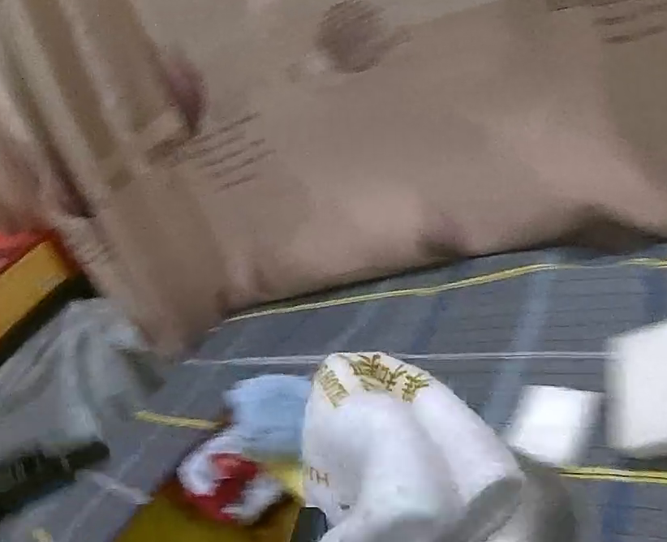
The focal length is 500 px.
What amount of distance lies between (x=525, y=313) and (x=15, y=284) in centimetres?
98.5

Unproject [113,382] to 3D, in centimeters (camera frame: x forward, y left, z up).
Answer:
(99.5, 48.2, -21.8)

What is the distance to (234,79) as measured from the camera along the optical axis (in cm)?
54.2

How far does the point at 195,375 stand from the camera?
0.652 m

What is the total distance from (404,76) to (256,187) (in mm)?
241

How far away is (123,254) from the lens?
73.1 centimetres

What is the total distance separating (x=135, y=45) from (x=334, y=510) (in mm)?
687

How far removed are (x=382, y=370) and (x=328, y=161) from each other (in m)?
0.465

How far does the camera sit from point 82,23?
23.89 inches

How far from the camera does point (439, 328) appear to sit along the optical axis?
17.73 inches

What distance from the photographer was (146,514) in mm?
340

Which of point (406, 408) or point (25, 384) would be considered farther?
point (25, 384)

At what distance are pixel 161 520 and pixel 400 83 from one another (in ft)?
1.467

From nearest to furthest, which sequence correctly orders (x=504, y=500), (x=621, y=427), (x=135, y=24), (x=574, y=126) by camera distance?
(x=504, y=500), (x=621, y=427), (x=574, y=126), (x=135, y=24)

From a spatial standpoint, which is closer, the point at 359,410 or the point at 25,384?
the point at 359,410

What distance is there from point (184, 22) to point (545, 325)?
0.500 m

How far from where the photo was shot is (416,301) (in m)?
0.517

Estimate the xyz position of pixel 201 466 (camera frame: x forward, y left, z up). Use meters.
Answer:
(0.358, 0.105, -0.147)

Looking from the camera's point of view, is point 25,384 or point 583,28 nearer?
point 583,28

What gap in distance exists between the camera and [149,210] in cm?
73.8

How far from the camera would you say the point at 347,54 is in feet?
1.566

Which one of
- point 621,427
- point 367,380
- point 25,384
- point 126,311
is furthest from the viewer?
point 25,384

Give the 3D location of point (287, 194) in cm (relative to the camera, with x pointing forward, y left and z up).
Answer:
(60.3, 5.5, 9.4)
